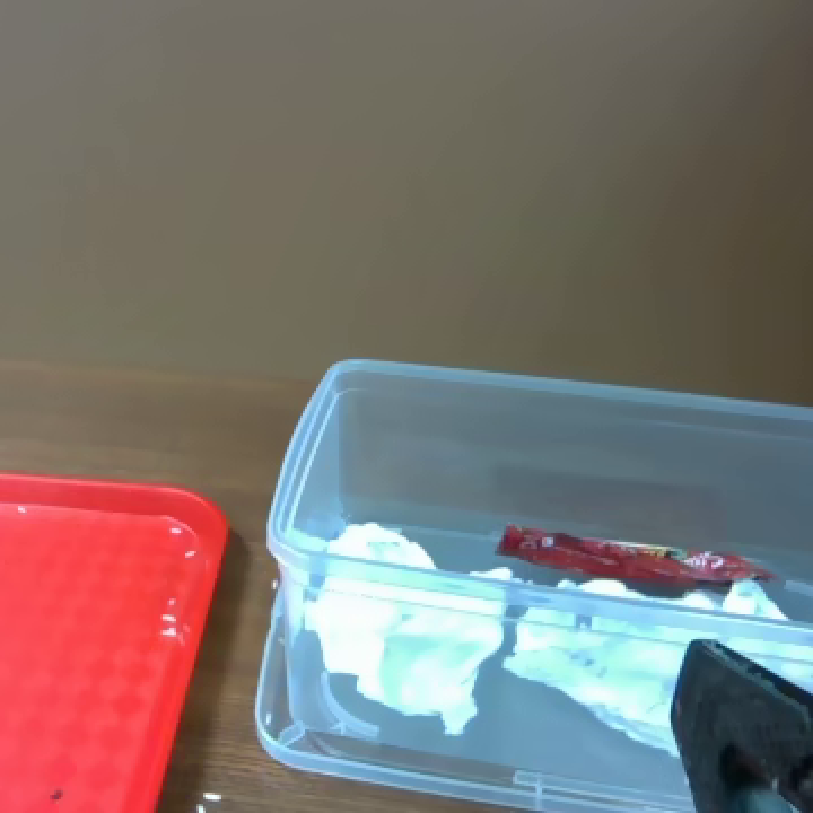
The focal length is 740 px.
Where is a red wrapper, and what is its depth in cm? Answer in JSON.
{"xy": [592, 556], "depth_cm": 38.8}
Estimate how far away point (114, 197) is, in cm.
58.1
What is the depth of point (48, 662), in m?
0.333
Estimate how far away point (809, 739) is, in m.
0.070
